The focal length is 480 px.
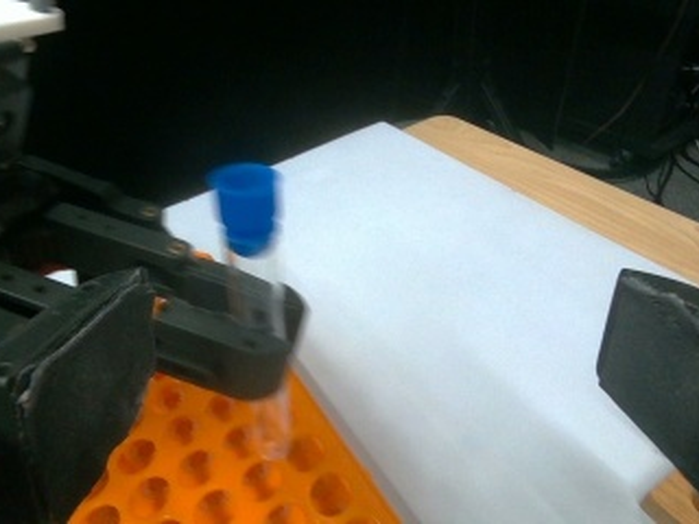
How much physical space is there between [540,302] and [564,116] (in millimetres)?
1307

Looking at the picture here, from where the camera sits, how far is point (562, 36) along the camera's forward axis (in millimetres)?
1327

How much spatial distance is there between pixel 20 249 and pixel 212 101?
892 mm

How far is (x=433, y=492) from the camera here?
0.245 metres

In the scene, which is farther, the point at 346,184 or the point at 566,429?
the point at 346,184

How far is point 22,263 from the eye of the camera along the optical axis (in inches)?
6.04

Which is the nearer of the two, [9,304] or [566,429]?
[9,304]

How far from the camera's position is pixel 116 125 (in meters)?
0.823

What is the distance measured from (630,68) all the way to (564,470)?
1363 millimetres

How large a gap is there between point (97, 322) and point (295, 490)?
0.163 meters

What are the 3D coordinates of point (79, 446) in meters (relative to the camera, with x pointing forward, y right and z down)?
(0.063, -0.037, 0.025)

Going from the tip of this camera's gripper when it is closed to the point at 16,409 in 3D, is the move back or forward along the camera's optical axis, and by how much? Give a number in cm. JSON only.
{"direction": "back", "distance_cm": 6.1}

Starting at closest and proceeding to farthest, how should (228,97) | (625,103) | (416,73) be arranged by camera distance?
(228,97), (625,103), (416,73)

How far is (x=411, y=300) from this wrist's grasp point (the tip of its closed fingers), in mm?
241

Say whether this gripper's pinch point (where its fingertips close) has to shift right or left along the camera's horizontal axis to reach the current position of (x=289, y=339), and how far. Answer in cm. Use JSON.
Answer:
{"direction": "left", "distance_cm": 2.1}

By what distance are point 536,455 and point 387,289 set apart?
5.88 inches

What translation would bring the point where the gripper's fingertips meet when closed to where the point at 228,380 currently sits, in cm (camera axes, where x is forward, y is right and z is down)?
(2.0, -3.8, 2.7)

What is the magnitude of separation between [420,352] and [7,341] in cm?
27.3

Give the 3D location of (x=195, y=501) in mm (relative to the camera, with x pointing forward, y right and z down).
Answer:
(201, -67, 103)

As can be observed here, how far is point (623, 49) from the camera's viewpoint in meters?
1.267

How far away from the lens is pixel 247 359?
0.126 metres

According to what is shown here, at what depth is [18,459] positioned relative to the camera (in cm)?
5.4

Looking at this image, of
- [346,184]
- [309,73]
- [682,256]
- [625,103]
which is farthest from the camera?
[625,103]

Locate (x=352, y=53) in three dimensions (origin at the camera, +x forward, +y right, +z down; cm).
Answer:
(127.0, 0.8, -55.9)

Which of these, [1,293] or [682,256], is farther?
[682,256]

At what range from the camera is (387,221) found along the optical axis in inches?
16.64

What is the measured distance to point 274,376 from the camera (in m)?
0.133
